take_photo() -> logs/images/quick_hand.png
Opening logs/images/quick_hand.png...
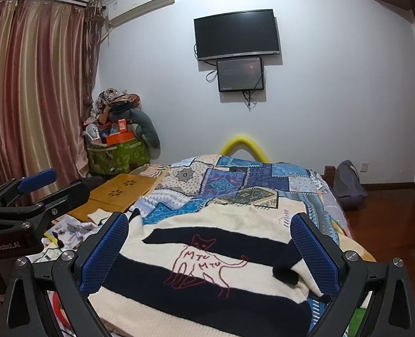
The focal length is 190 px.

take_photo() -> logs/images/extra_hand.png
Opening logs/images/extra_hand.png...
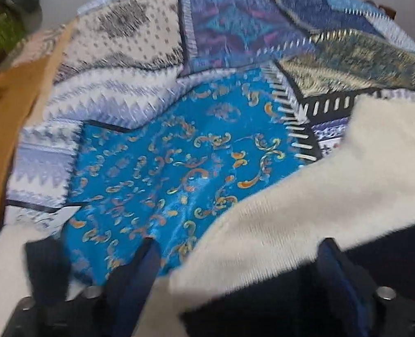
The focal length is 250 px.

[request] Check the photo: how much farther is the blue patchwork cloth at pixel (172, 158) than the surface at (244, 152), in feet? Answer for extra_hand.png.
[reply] Measured from the camera, the blue patchwork cloth at pixel (172, 158) sits behind the surface at (244, 152) by 0.1ft.
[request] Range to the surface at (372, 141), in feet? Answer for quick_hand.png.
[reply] The z-distance from the camera to the surface at (372, 141) is 4.4ft.
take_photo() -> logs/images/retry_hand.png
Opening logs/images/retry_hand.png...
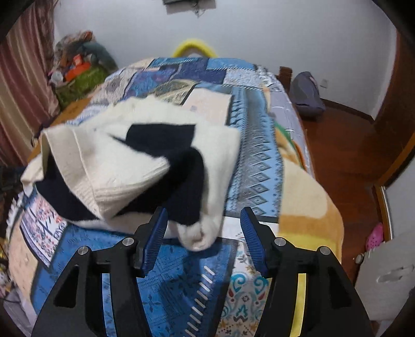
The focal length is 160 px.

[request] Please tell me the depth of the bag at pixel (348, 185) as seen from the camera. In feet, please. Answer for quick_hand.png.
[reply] The estimated depth of the bag at pixel (348, 185) from the camera is 4.2ft.
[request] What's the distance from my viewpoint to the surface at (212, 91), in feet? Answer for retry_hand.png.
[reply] Along the camera's viewing axis, the surface at (212, 91) is 1.1ft out.
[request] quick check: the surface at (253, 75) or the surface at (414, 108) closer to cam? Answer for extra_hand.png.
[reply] Of the surface at (253, 75) and the surface at (414, 108), the shallower in depth is the surface at (414, 108).
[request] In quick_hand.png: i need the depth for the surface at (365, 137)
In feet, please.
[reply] Along the camera's viewing axis, the surface at (365, 137) is 4.4ft out.
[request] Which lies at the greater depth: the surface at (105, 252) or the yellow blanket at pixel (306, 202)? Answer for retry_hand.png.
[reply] In terms of distance to the camera, between the surface at (105, 252) and the yellow blanket at pixel (306, 202) the larger belongs to the yellow blanket at pixel (306, 202).
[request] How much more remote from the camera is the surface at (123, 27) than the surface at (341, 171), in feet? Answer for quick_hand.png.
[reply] From the camera, the surface at (123, 27) is more distant than the surface at (341, 171) by 0.8ft.
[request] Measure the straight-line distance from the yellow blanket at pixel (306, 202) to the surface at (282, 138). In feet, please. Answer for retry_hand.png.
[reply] The yellow blanket at pixel (306, 202) and the surface at (282, 138) sit about 0.4ft from each other.
